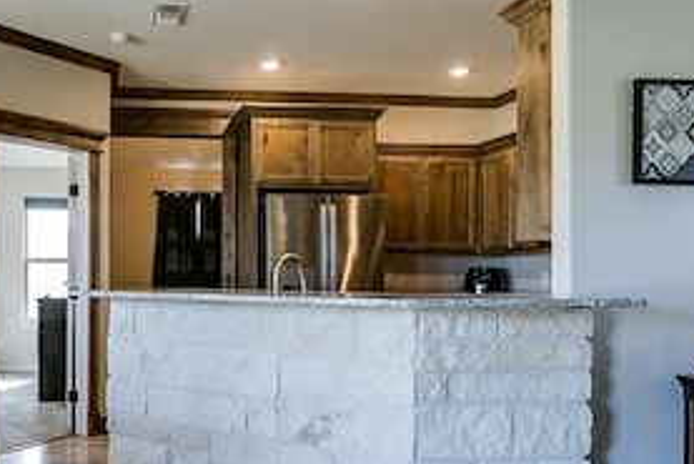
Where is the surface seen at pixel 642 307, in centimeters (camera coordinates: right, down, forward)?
(115, 31, 369)

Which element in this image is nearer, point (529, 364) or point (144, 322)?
point (529, 364)

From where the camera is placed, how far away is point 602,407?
12.0 feet

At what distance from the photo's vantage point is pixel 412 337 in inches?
128

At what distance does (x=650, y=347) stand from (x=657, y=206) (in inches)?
22.4

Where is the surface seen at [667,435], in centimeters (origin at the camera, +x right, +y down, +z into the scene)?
(126, 83, 373)

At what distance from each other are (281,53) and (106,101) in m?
1.29

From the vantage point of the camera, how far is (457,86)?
6979mm

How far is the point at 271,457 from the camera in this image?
11.8ft

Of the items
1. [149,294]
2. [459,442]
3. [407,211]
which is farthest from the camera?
[407,211]

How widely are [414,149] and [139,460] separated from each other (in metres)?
3.92

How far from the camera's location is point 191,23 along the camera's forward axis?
4972 millimetres

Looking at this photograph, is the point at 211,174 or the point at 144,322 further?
the point at 211,174

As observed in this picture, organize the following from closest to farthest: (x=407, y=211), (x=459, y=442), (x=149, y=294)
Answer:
(x=459, y=442), (x=149, y=294), (x=407, y=211)

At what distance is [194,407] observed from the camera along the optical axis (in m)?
3.90

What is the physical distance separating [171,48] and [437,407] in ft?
10.8

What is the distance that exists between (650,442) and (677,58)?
5.13 feet

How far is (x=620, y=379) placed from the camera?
3.67 m

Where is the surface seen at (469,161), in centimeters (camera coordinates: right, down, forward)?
(95, -57, 725)

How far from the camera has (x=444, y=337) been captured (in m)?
3.28

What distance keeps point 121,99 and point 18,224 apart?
306 centimetres

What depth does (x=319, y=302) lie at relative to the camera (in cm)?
335

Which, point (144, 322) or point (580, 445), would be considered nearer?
point (580, 445)
